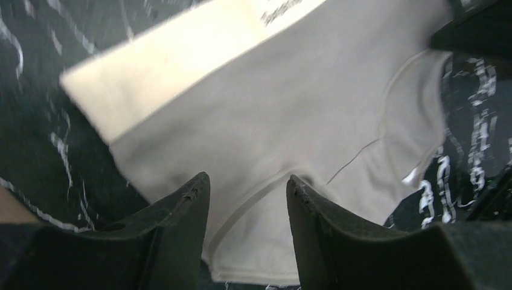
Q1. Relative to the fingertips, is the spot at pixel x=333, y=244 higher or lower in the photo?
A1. Lower.

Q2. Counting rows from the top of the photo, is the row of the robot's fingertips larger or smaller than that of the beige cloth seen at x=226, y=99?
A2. Larger.

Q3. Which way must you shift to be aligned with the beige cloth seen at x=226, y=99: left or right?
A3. Left.

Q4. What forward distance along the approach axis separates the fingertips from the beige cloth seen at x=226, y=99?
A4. 0.048 m.

